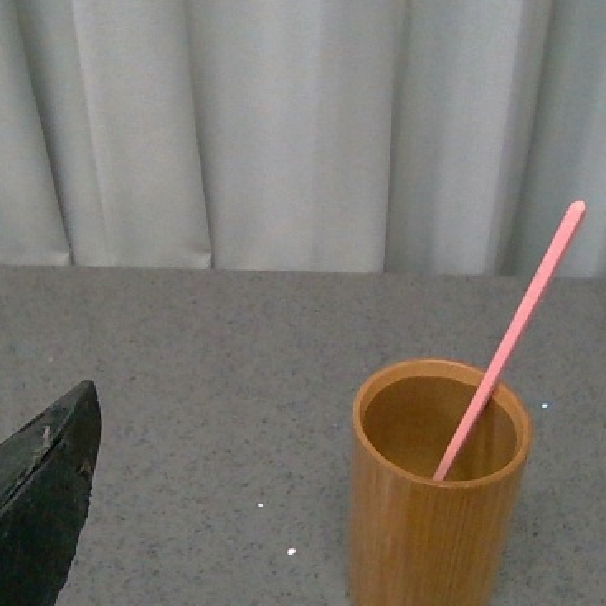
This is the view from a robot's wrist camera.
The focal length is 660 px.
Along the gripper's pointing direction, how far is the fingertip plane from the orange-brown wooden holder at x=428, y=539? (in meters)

Roughly 0.115 m ahead of the tips.

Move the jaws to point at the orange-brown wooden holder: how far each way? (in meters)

Translate 0.048 m to the right and 0.190 m down.

